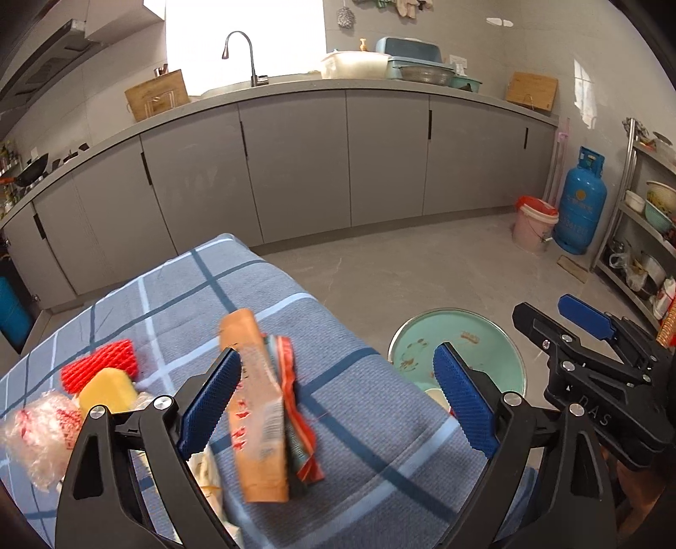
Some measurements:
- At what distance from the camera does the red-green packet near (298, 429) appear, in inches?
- 6.1 inches.
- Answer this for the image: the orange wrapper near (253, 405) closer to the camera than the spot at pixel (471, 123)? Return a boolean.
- True
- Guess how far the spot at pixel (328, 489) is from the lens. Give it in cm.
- 13.9 centimetres.
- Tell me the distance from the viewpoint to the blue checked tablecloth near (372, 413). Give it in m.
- 0.185 metres.
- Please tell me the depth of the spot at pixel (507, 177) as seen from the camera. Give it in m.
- 1.315 metres.
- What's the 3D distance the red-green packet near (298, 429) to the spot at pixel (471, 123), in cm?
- 145.9 centimetres.
